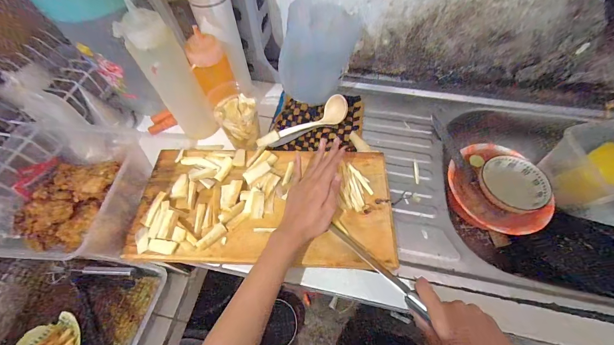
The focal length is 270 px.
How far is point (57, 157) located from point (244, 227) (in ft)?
1.119

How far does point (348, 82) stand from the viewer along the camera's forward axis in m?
0.594

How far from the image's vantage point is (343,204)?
419mm

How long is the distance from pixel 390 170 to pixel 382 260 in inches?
6.95

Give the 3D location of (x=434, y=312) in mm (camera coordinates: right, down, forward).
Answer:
(140, 154, 302)

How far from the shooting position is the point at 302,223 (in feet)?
1.181

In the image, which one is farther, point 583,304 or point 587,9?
point 587,9

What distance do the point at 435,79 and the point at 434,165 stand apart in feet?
0.719

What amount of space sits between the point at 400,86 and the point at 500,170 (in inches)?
10.53

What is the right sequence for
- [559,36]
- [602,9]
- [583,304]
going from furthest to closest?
[559,36] → [602,9] → [583,304]

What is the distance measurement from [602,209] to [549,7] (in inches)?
15.38

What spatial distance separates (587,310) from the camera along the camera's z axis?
362 mm

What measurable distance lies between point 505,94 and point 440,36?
20.4 centimetres

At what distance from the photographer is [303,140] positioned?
518 mm

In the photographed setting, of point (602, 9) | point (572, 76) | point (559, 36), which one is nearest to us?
point (602, 9)

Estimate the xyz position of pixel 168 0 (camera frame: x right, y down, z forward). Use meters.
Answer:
(-0.217, -0.271, 0.429)

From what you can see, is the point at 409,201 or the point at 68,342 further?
the point at 68,342

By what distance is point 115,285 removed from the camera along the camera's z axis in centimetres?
56.0

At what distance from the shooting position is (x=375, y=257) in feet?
1.258

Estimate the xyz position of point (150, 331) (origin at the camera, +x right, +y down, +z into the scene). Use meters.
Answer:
(-0.325, 0.331, 0.568)

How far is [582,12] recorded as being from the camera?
0.442 metres

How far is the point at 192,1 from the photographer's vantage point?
0.420 m
